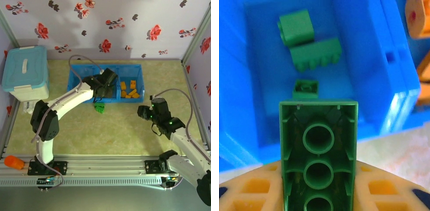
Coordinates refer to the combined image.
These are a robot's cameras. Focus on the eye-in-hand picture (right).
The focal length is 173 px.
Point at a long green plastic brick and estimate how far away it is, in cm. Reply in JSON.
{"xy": [318, 149], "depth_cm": 7.3}
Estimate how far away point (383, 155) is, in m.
0.236
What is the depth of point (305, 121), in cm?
8.1
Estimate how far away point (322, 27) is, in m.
0.252
